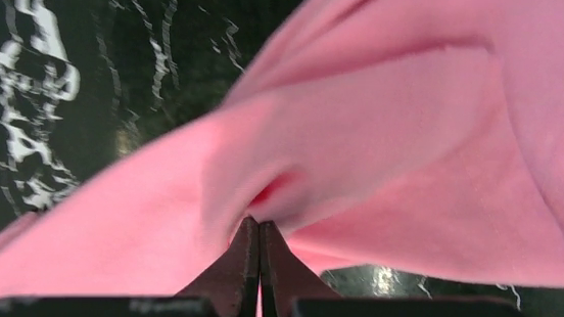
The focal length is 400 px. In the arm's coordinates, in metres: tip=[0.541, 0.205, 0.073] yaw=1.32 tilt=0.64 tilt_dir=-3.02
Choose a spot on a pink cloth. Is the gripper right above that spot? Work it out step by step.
Pink cloth: at (404, 127)
Spot straight below the gripper: (272, 208)
Offset right in the picture ≈ 0.050 m
Offset up in the picture ≈ 0.034 m
Picture right, in the arm's axes = (cos(yaw), sin(yaw)) = (cos(1.32), sin(1.32)) = (0.248, 0.969)
Picture up, in the arm's axes = (-sin(yaw), cos(yaw)) = (-0.969, 0.248)
Move = offset right × picture right + offset up × picture up = 0.050 × (0.248, 0.969) + 0.034 × (-0.969, 0.248) = (-0.021, 0.057) m
Goal = tip + move = (0.541, 0.205) + (-0.021, 0.057) = (0.520, 0.262) m
Length of the move = √((-0.021)² + 0.057²) = 0.061 m
Lined up (within 0.02 m)? 0.061 ≥ 0.02, so no
